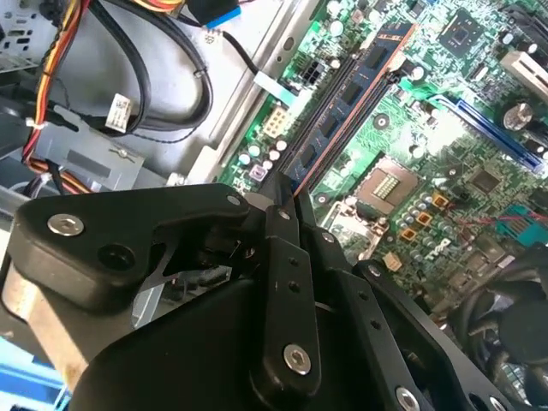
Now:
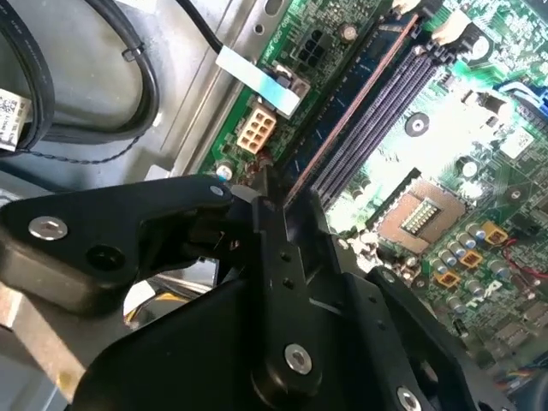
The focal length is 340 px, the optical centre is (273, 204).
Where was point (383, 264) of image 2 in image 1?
[361, 220]
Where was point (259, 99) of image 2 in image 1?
[279, 103]
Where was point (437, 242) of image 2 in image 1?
[400, 206]
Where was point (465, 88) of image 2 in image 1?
[411, 98]
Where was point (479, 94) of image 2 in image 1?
[420, 102]
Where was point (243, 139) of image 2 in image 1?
[267, 128]
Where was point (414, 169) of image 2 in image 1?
[381, 151]
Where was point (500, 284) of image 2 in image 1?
[449, 241]
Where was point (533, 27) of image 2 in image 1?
[451, 61]
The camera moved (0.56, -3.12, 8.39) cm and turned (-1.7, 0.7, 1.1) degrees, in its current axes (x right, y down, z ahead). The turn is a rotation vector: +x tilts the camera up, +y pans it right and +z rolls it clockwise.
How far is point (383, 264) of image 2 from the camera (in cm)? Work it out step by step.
In image 1: (361, 220)
Lens distortion: small
With the camera's turn undone = (361, 220) rotated by (1.7, -0.7, -1.1) degrees = (357, 208)
Shift in y = 208 − 264 = -56 px
Pixels from centre = 208 − 204 = 4 px
Depth = (focal length × move down − pixels from centre × move ahead) / shift = (340 × (-3.12) − 4 × 8.39) / (-56) = (-1060.8 − 33.56) / (-56) = -1094.36 / (-56) = 19.5 cm
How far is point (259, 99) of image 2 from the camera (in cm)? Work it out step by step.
In image 1: (279, 103)
Lens distortion: small
With the camera's turn undone = (279, 103) rotated by (1.7, -0.7, -1.1) degrees = (273, 92)
Shift in x = 273 − 259 = 14 px
Pixels from centre = 273 − 273 = 0 px
Depth = (focal length × move right − pixels from centre × move ahead) / shift = (340 × 0.56 − 0 × 8.39) / 14 = (190.4 − 0) / 14 = 190.4 / 14 = 13.6 cm
